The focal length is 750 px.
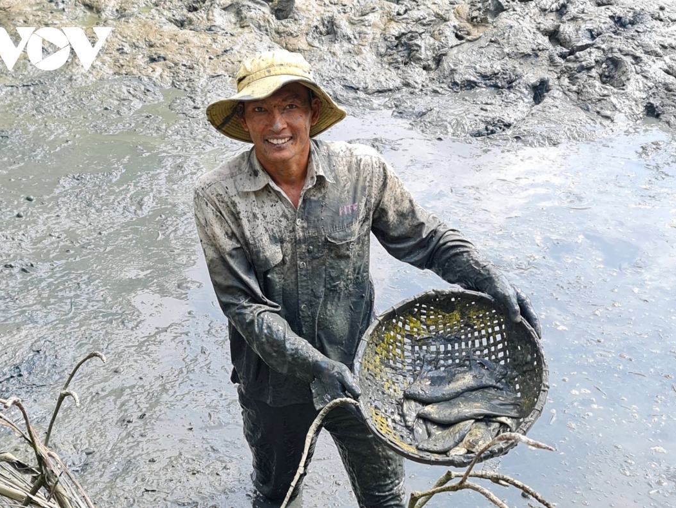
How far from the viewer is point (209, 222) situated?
241 cm

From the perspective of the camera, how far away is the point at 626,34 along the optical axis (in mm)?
7547

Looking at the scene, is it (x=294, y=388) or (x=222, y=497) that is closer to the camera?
(x=294, y=388)

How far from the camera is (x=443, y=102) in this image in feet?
23.2

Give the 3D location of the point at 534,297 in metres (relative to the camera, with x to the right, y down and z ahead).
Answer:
(1.18, 0.26, 4.50)

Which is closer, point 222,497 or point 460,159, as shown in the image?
point 222,497

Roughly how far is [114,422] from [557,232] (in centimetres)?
311

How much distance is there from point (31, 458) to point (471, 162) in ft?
13.2

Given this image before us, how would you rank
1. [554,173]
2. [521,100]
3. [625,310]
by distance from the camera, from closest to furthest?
[625,310] < [554,173] < [521,100]

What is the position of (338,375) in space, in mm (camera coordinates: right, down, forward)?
(2, 344, 2143)

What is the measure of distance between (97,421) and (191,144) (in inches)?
129

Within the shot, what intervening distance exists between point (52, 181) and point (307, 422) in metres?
3.80

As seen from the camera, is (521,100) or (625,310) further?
(521,100)

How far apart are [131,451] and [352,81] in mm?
4908

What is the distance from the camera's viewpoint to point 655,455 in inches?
135

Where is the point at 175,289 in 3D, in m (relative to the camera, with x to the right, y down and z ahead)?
(-1.00, 0.22, 4.66)

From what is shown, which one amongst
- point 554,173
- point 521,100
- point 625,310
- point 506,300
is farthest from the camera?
point 521,100

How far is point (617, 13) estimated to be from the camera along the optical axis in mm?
7875

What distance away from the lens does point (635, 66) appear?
23.5 ft

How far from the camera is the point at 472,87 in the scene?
7.32 metres

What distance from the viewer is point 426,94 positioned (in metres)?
7.31

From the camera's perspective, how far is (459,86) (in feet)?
24.1

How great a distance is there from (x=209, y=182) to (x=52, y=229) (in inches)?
126
